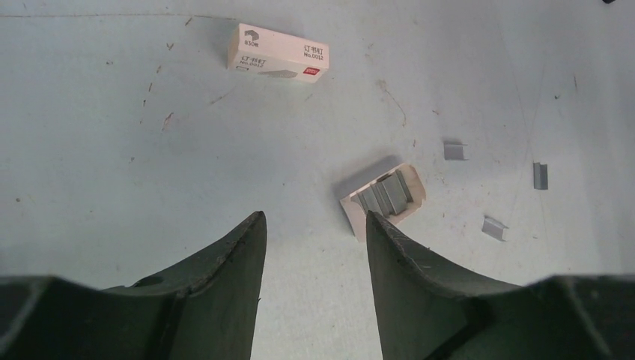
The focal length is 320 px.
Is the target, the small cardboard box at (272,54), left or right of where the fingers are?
Left, as far as I can tell.
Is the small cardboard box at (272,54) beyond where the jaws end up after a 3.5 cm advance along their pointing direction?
Yes.
